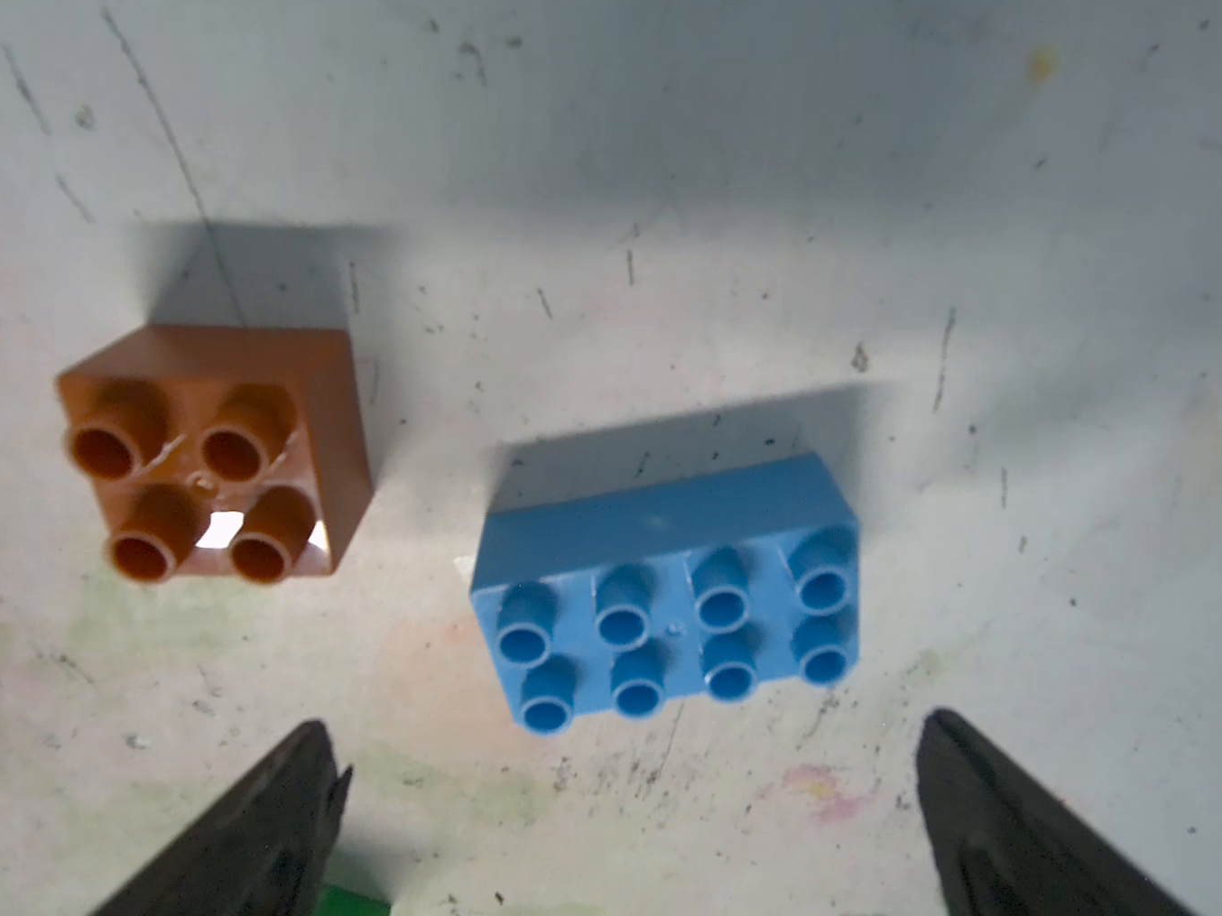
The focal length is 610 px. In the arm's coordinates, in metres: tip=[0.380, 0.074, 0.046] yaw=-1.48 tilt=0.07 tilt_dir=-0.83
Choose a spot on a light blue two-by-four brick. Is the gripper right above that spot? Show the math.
Light blue two-by-four brick: pixel (665, 592)
Where the gripper would land: (613, 675)
Gap right in the image: about 0.008 m
Gap up in the image: about 0.014 m
Image right, in the arm's axes = (cos(yaw), sin(yaw)) = (cos(-1.48), sin(-1.48)) = (0.091, -0.996)
Image up, in the arm's axes = (-sin(yaw), cos(yaw)) = (0.996, 0.091)
Move = gap right * image right + gap up * image up = 0.008 * (0.091, -0.996) + 0.014 * (0.996, 0.091) = (0.015, -0.007) m
Target = tip + move = (0.380, 0.074) + (0.015, -0.007) = (0.395, 0.067) m
Distance to move = sqrt(0.015^2 + (-0.007)^2) = 0.017 m
Lined up (within 0.02 m)? 0.017 < 0.02, so yes
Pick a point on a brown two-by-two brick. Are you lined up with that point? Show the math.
Brown two-by-two brick: pixel (208, 452)
Where the gripper would land: (613, 675)
Gap right in the image: about -0.056 m
Gap up in the image: about 0.044 m
Image right, in the arm's axes = (cos(yaw), sin(yaw)) = (cos(-1.48), sin(-1.48)) = (0.091, -0.996)
Image up, in the arm's axes = (-sin(yaw), cos(yaw)) = (0.996, 0.091)
Move = gap right * image right + gap up * image up = -0.056 * (0.091, -0.996) + 0.044 * (0.996, 0.091) = (0.039, 0.060) m
Target = tip + move = (0.380, 0.074) + (0.039, 0.060) = (0.419, 0.134) m
Distance to move = sqrt(0.039^2 + 0.060^2) = 0.072 m
Lined up (within 0.02 m)? 0.072 >= 0.02, so no
